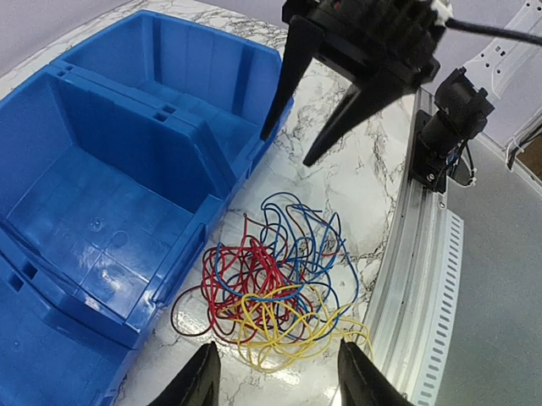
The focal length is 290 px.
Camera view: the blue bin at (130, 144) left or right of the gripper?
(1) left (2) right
1
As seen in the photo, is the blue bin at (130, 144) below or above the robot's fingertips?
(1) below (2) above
2
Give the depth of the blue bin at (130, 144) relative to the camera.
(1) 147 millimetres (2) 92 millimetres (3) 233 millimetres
3
